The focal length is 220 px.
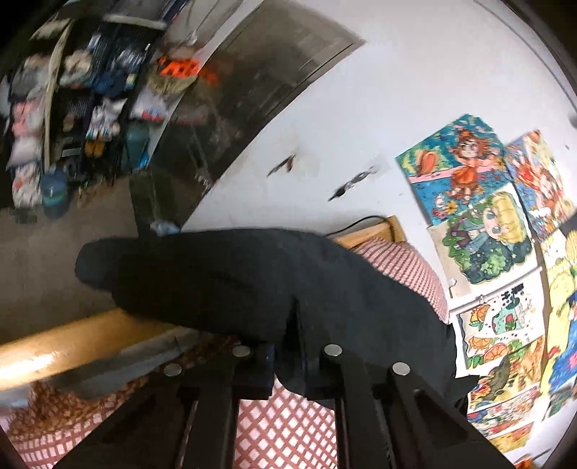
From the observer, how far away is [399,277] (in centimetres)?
28.1

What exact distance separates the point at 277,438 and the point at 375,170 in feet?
2.44

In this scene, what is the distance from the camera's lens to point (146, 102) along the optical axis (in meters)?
1.07

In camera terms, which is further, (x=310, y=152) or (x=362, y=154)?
(x=310, y=152)

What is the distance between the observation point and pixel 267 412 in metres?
0.10

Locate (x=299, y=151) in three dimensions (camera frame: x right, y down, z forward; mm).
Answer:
(59, -394, 821)

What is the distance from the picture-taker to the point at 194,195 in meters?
1.27

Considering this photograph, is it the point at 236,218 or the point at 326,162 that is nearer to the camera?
the point at 326,162

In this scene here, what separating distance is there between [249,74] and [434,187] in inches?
41.53

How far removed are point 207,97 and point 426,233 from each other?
1.43 m

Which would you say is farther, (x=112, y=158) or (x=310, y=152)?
(x=112, y=158)

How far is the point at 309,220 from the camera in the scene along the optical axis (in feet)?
2.77

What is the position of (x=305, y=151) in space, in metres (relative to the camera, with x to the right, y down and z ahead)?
(0.079, -0.387, 0.805)

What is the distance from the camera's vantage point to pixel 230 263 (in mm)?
107

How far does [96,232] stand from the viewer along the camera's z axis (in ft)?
3.65

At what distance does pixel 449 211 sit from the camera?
20.98 inches

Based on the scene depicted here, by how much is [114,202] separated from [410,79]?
1.90 meters

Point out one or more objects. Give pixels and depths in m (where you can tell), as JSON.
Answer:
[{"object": "red checked sheet", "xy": [288, 425], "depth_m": 0.100}, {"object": "wooden bed rail", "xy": [71, 346]}]
